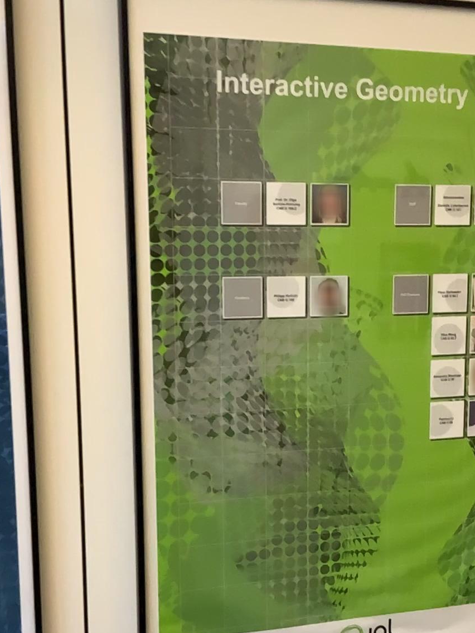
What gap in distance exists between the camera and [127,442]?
1.61 meters

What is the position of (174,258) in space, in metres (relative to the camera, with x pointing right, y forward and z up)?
(-0.11, 1.60, 0.10)

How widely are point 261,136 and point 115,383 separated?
0.51 m

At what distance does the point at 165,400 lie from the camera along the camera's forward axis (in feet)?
5.31

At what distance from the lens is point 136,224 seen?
158 cm

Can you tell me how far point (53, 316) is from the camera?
62.0 inches

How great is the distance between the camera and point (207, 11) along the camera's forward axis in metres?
1.59

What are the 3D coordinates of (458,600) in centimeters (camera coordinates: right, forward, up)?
(46, 179, -59)

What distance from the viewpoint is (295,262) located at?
5.43 ft

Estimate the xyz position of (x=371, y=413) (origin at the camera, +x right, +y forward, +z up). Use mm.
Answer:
(258, 1709, -186)

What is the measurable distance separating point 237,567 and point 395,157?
2.73ft

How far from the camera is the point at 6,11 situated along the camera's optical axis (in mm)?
1518

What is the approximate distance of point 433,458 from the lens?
176 centimetres

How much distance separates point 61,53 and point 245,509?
87 cm

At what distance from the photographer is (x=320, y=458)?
1.69m
